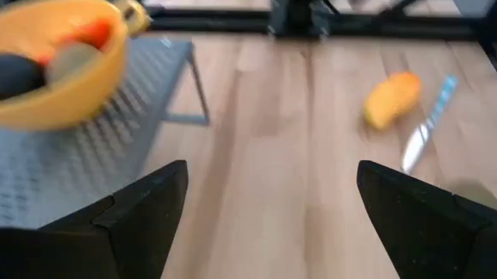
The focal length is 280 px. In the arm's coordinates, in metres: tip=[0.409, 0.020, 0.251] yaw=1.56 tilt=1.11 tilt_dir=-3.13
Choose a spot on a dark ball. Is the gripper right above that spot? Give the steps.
Dark ball: pixel (5, 74)
Spot straight below the gripper: below the picture
Offset right in the picture ≈ -0.211 m
Offset up in the picture ≈ 0.124 m
Picture right, in the arm's axes = (cos(yaw), sin(yaw)) = (cos(1.56), sin(1.56)) = (0.011, 1.000)
Picture up, in the arm's axes = (-sin(yaw), cos(yaw)) = (-1.000, 0.011)
Move = offset right × picture right + offset up × picture up = -0.211 × (0.011, 1.000) + 0.124 × (-1.000, 0.011) = (-0.126, -0.210) m
Target = tip + move = (0.409, 0.020) + (-0.126, -0.210) = (0.283, -0.190) m
Distance to move = √((-0.126)² + (-0.210)²) = 0.245 m
Lined up (within 0.02 m)? 0.245 ≥ 0.02, so no
